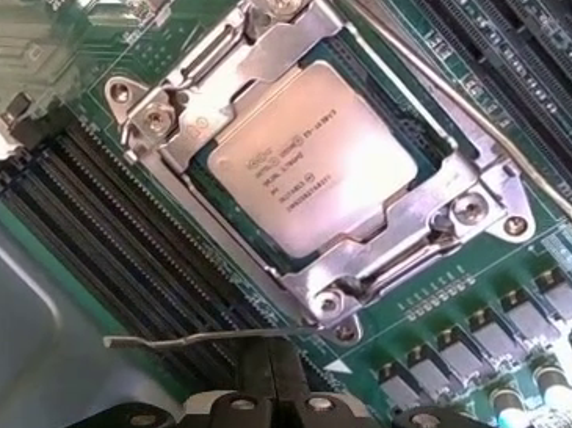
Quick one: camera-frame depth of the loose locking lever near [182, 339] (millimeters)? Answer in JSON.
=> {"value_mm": 191}
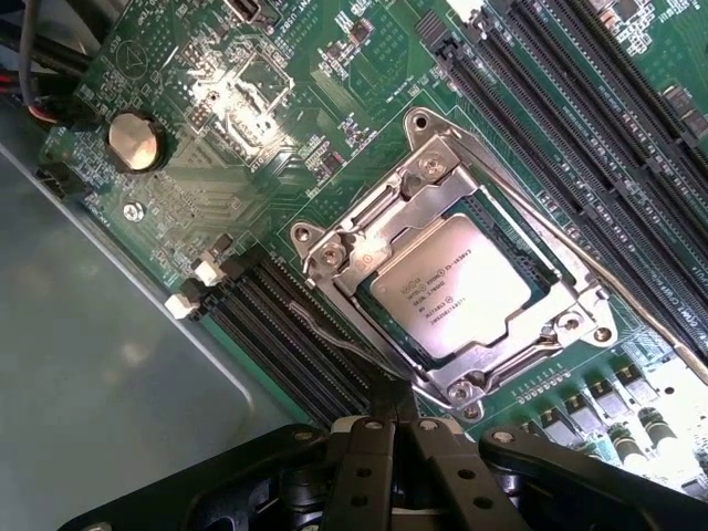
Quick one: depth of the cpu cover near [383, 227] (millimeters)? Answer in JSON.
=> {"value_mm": 144}
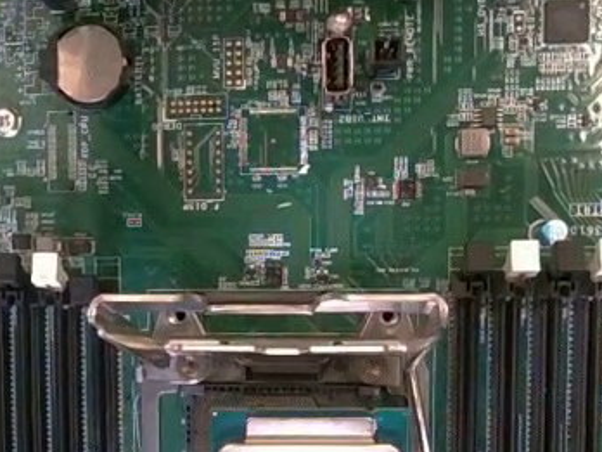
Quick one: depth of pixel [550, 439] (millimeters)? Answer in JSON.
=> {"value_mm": 171}
